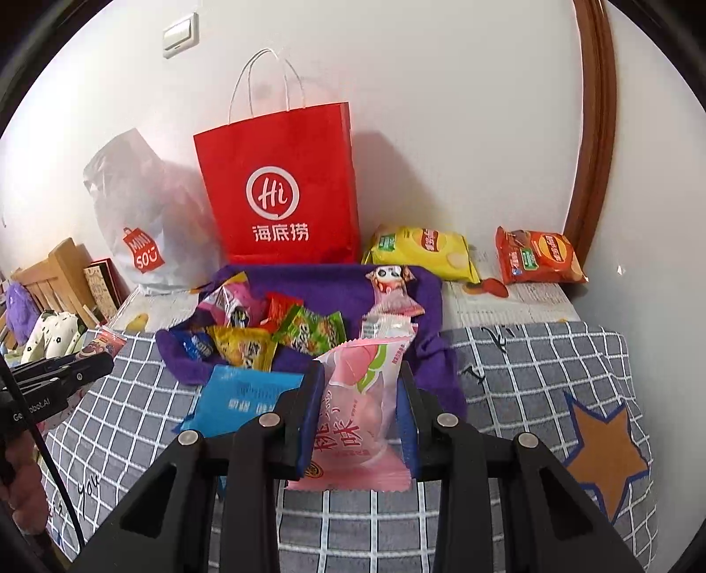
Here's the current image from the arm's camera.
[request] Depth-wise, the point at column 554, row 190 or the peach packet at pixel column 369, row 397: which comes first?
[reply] peach packet at pixel column 369, row 397
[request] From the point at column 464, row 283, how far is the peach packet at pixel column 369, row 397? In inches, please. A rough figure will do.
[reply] 15
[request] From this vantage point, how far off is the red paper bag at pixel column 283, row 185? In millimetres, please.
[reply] 347
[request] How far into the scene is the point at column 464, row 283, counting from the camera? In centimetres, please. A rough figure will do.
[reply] 42
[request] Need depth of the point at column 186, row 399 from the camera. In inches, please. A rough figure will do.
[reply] 11
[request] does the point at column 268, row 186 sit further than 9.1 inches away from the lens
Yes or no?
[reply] Yes
